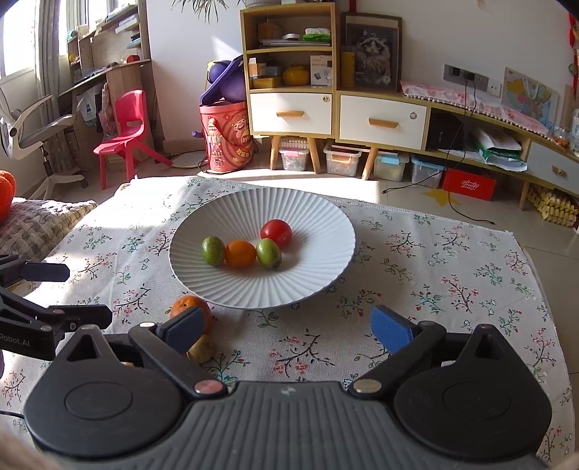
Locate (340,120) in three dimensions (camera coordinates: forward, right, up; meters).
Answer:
(1.031, 0.223, 0.524)

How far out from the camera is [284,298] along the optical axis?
237mm

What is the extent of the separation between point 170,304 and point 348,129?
1028 millimetres

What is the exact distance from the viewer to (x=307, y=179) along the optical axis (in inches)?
48.09

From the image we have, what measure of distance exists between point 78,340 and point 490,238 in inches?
19.63

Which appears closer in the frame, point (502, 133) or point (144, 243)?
point (144, 243)

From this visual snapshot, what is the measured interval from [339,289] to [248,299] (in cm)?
10.7

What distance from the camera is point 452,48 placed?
0.842 m

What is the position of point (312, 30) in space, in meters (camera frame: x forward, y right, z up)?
(0.848, 0.105, 0.892)

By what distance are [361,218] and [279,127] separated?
886mm

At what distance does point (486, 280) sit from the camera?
0.937 ft

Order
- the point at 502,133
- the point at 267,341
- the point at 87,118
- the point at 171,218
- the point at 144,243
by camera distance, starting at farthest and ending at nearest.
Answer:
the point at 87,118
the point at 502,133
the point at 171,218
the point at 144,243
the point at 267,341

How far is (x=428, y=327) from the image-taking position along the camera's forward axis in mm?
84

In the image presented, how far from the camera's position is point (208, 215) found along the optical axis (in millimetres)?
348

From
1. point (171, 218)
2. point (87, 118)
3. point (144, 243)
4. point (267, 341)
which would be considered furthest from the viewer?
point (87, 118)

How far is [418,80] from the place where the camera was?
3.331ft

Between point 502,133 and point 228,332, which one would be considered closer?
point 228,332

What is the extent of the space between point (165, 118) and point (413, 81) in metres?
1.518

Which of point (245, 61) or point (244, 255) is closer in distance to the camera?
point (244, 255)

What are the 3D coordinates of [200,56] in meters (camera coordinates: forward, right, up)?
(1.218, -0.504, 1.098)

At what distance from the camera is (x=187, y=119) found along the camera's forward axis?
1.498 m

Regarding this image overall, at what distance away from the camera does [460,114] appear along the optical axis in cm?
92.1

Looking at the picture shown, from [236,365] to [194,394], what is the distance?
0.185 m
